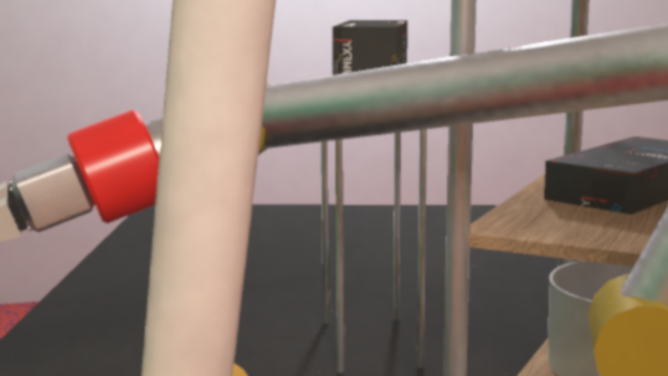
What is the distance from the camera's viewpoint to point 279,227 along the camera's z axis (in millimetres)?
1698

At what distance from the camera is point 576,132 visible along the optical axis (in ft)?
3.759

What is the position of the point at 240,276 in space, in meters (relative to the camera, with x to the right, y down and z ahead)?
(-0.053, 0.050, 0.570)

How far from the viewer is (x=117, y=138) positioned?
2.444ft

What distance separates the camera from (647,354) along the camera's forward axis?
24.11 inches

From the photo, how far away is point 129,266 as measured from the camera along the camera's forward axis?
1488 millimetres

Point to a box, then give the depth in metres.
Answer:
(620, 174), 0.879 metres

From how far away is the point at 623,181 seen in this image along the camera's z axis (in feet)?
2.880

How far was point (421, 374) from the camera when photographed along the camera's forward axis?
108.0 centimetres

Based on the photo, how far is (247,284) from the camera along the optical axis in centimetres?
139.5

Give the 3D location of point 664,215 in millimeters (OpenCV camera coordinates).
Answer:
(210, 17, 626)
